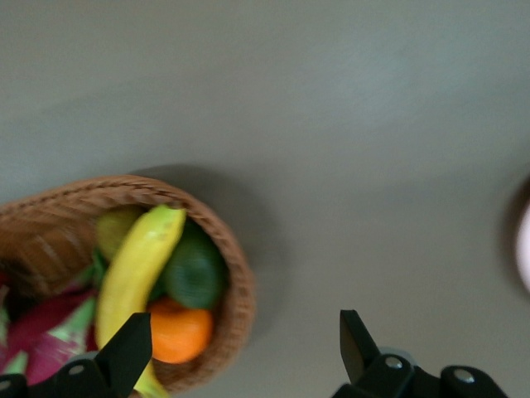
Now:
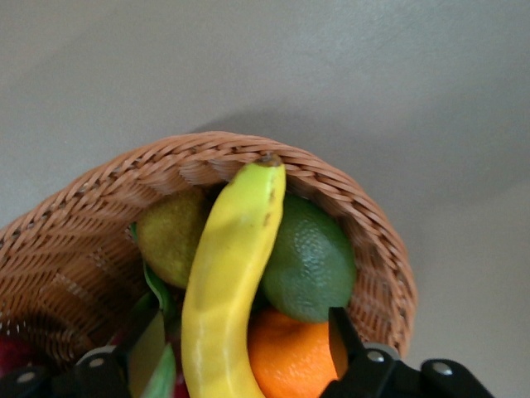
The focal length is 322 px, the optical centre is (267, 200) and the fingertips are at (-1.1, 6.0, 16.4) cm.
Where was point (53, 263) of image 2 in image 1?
[39, 228]
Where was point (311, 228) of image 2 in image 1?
[197, 249]
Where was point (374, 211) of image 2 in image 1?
[236, 248]
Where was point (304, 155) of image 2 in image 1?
[200, 205]
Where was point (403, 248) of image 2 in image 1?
[249, 276]
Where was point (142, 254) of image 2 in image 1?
[94, 238]
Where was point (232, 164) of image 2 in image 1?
[160, 199]
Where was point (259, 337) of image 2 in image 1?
[155, 309]
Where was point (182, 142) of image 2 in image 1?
[133, 180]
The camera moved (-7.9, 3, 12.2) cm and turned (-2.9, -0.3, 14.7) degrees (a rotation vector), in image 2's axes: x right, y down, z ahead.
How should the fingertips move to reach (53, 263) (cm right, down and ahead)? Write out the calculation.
Match in image 1: (39, 228)
Lens distortion: small
With the camera's turn undone = (39, 228) rotated by (2.9, 0.3, -14.7) degrees = (56, 268)
Parallax in y = 268 − 263 = 5 px, too small to triangulate
Depth ≈ 23.1 cm
Right of the camera ≈ -15.5 cm
Down from the camera ≈ 4.6 cm
From the fingertips = (right, down, depth) − fingertips = (-15.5, 4.6, 23.1) − (-1.1, 6.0, 16.4) = (-14.4, -1.4, 6.7) cm
Between the fingers? no
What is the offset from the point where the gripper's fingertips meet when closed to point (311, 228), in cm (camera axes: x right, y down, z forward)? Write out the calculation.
Match in image 1: (197, 249)
Lens distortion: small
With the camera's turn undone = (197, 249) rotated by (2.9, 0.3, -14.7) degrees = (212, 248)
Parallax in x = 212 − 311 = -99 px
Pixels from centre = 212 − 267 = -55 px
Depth = (focal length × move right − pixels from centre × move ahead) / parallax = (322 × (-7.9) − (-55) × 12.2) / (-99) = (-2543.8 − (-671)) / (-99) = -1872.8 / (-99) = 18.9 cm
Right of the camera = (x − centre x) × depth / focal length = (311 − 267) × 18.9 / 322 = 2.6 cm
Down from the camera = (y − centre y) × depth / focal length = (228 − 200) × 18.9 / 322 = 1.6 cm
From the fingertips = (right, down, depth) − fingertips = (2.6, 1.6, 18.9) − (-1.1, 6.0, 16.4) = (3.7, -4.4, 2.5) cm
Between the fingers? no
